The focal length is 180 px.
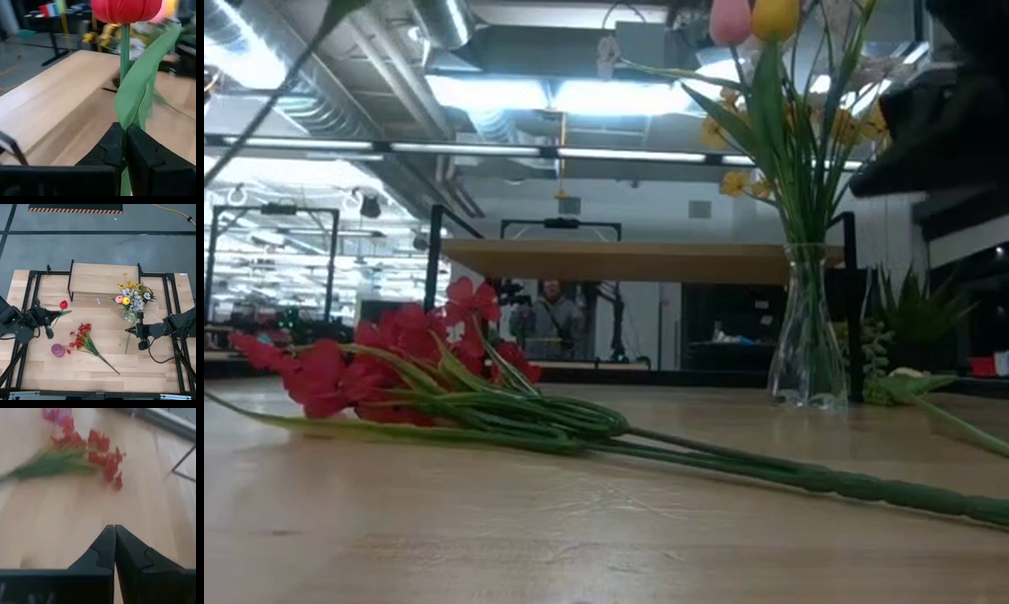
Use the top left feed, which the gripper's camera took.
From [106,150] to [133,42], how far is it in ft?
0.71

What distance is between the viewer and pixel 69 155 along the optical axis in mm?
440

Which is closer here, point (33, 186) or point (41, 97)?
point (33, 186)

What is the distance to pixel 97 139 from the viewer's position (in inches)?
18.69

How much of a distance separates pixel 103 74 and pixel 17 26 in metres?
4.55

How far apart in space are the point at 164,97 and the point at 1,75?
2.97m

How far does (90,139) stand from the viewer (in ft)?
1.57

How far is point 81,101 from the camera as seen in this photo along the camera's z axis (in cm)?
37.7

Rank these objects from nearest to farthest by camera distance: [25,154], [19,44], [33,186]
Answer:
[33,186] < [25,154] < [19,44]

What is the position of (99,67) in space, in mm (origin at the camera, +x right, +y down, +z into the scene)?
(4, -85, 496)

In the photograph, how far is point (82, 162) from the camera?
61mm

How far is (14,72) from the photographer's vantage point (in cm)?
295.5

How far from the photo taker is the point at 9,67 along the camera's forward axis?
10.287ft

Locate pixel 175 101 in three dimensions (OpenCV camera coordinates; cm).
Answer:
(25.2, 1.2, 56.9)

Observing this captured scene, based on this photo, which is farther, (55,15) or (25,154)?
(55,15)

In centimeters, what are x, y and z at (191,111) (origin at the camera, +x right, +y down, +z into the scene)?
(28.0, 4.2, 52.0)

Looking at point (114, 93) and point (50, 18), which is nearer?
point (114, 93)

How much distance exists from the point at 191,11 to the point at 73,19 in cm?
209.5

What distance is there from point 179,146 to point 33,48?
12.756 feet

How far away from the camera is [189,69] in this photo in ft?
2.21

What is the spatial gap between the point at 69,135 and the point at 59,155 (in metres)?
0.07

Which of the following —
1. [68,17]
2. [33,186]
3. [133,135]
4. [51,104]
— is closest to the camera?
[33,186]

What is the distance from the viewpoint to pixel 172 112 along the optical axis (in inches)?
20.76
